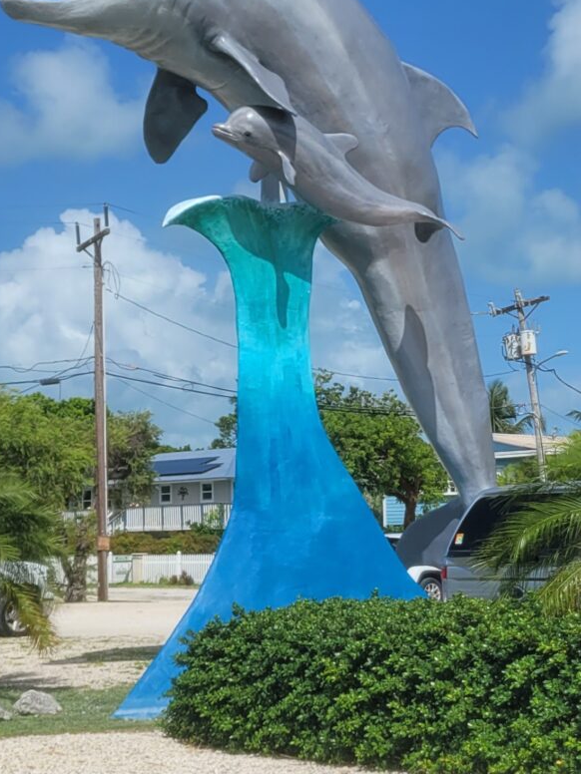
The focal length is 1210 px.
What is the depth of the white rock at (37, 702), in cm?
974.2
